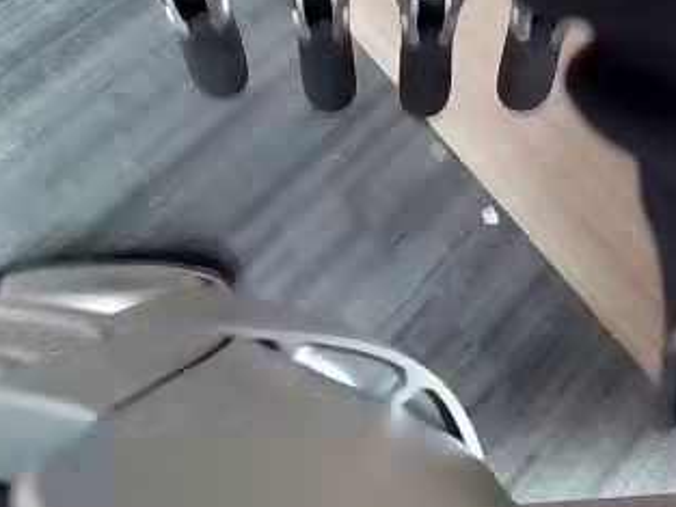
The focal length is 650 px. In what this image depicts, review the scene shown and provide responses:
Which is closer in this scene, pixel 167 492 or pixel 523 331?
pixel 167 492

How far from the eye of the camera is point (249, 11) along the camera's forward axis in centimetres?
62.1

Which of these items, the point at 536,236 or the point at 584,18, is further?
the point at 536,236

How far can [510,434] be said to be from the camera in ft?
2.081

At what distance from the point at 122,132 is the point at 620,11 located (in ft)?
1.925

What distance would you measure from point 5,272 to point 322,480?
0.531 metres

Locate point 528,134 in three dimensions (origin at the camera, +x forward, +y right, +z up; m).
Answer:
(0.603, 0.182, 0.113)

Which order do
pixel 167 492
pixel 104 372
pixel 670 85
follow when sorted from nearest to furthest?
1. pixel 670 85
2. pixel 167 492
3. pixel 104 372

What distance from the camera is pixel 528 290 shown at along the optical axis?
65.0 centimetres

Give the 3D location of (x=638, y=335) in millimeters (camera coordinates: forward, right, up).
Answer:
(645, 306, -83)

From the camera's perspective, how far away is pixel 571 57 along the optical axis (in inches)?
2.41

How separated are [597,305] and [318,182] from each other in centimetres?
31.4

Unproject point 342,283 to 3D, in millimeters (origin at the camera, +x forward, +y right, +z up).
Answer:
(616, 6, -27)

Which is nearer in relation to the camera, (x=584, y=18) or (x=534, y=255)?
(x=584, y=18)

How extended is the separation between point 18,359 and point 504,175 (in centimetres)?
54.3

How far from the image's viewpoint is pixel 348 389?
0.468 feet

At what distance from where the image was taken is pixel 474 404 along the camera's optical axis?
2.068 ft

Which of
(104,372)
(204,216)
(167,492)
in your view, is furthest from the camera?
(204,216)

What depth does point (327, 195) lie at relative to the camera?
2.035 feet

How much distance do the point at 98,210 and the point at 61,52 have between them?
0.461 feet

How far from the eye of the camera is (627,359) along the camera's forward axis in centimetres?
66.5

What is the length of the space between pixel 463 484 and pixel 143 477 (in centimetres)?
5.4

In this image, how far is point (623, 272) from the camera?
0.607m
